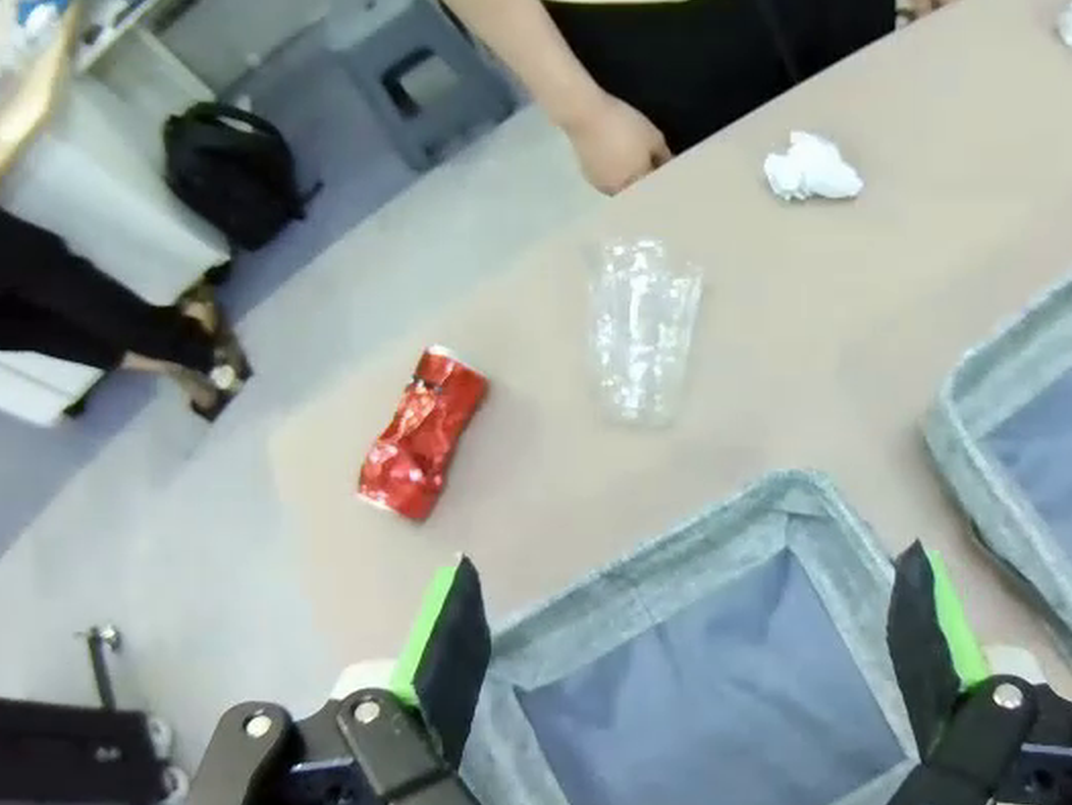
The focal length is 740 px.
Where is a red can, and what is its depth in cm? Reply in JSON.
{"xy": [418, 459], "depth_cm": 51.7}
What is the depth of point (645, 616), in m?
0.457
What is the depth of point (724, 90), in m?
0.702
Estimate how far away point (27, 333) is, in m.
1.475
